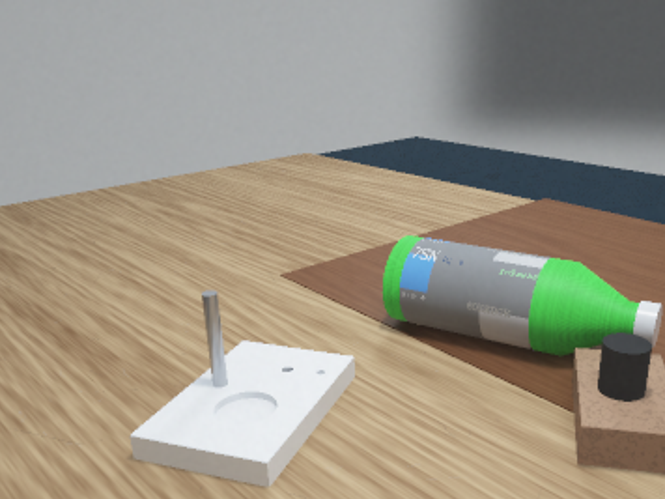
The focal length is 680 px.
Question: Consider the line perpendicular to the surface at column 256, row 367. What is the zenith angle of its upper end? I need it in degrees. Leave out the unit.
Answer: 0

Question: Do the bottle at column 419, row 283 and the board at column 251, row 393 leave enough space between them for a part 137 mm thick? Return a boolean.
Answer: false

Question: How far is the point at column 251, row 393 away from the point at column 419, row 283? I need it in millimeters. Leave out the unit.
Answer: 152

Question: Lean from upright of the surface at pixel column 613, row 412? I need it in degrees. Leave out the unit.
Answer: 90

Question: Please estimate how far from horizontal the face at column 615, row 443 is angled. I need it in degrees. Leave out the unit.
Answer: 90

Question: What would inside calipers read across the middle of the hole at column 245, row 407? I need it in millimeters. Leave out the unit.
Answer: 38

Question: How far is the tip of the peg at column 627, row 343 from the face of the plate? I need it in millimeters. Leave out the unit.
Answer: 31

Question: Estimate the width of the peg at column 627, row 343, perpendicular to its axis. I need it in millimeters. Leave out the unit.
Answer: 27

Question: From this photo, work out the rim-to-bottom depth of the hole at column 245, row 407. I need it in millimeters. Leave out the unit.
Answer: 5

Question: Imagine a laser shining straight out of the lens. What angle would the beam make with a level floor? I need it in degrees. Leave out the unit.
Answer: 18

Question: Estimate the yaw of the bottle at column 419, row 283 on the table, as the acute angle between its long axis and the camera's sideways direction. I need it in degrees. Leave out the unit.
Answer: 35

